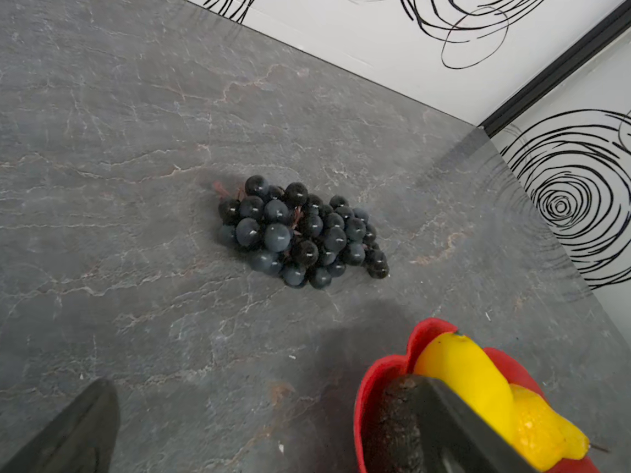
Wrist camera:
Query: Tapping the lemon seen at (454, 361) on its left edge sends it which way, away from the centre or toward the centre of the image?
Result: away from the centre
Query: Reading the image line by line, starting at the top like a page of text, which of the lemon seen at (454, 361) or the avocado seen at (391, 445) comes earlier?
Result: the lemon
